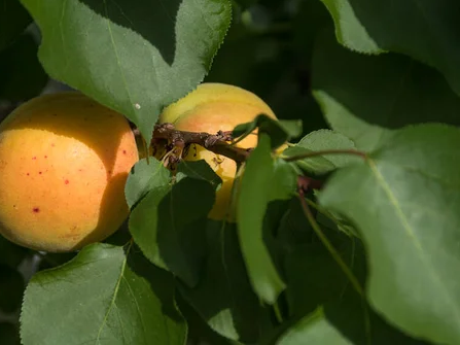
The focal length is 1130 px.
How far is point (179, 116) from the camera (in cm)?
37.7
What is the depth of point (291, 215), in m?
0.327
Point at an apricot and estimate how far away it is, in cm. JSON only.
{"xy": [58, 172], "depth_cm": 33.5}
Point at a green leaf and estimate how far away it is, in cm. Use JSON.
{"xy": [253, 213], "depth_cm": 29.0}
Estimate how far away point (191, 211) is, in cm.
31.8
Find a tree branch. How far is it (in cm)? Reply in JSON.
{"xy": [201, 140], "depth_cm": 33.5}
